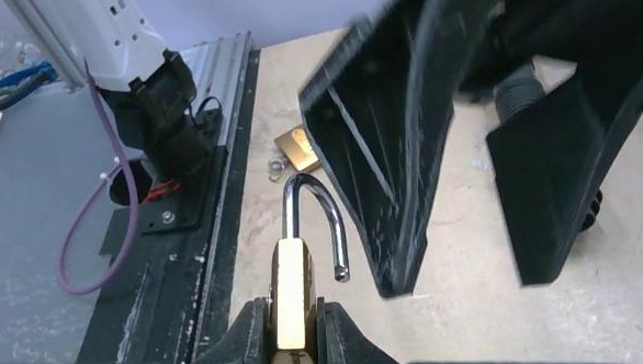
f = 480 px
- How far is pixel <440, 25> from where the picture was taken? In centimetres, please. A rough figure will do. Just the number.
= 13
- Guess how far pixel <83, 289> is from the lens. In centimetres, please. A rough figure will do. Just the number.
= 47
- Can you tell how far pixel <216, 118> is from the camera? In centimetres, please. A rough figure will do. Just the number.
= 63
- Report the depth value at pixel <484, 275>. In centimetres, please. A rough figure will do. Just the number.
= 39
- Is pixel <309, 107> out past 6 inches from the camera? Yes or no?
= yes
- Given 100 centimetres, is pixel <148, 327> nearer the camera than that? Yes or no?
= yes
